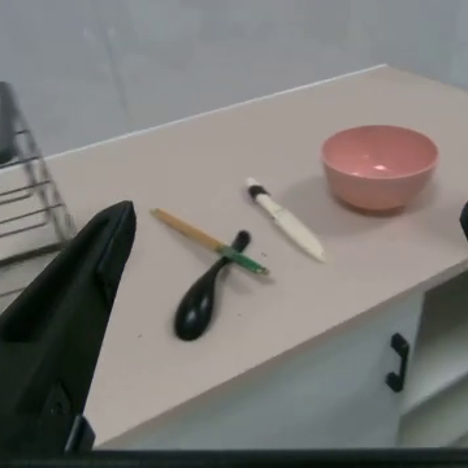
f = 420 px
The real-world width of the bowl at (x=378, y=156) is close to 13 cm.
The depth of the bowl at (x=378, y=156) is 59 cm.
